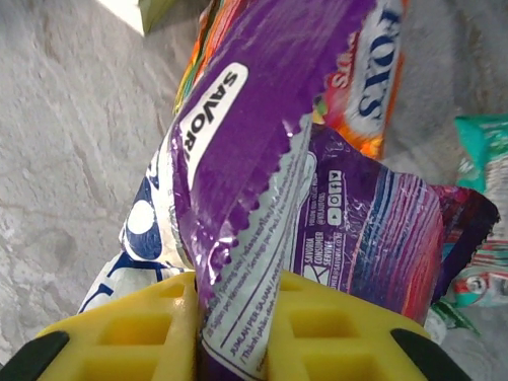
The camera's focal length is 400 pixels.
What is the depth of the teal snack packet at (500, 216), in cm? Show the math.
Real size ~ 13.0 cm
Endpoints: (500, 115), (500, 304)
Size in pixels = 304 - 115 = 189 px
Depth = focal length * real size / size in pixels = 400 * 13.0 / 189 = 27.5 cm
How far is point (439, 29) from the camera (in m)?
0.310
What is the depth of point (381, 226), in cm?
11.0
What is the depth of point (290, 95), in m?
0.061
